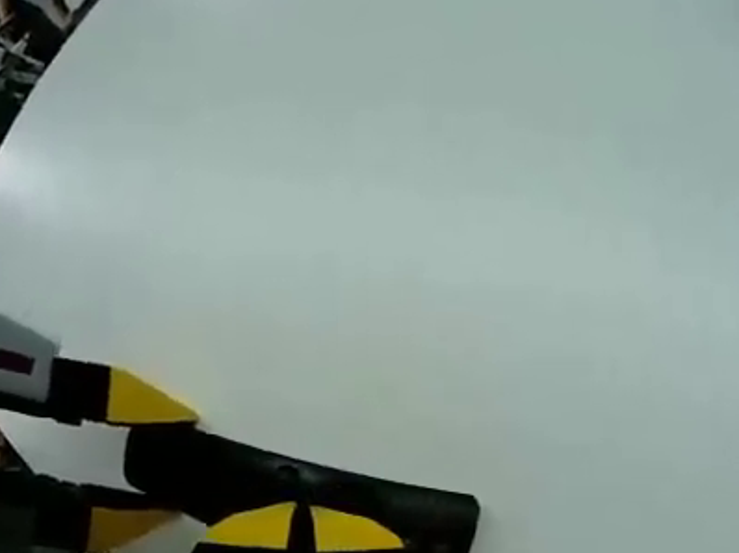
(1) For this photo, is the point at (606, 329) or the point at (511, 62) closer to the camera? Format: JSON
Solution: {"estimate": "point at (606, 329)"}
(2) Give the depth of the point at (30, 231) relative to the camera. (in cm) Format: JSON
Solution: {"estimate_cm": 26.7}
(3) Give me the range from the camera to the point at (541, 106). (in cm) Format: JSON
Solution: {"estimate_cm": 15.5}
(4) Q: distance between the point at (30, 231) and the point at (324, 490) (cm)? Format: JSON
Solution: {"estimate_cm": 35.8}
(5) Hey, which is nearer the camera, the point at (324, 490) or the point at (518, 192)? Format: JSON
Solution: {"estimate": "point at (324, 490)"}
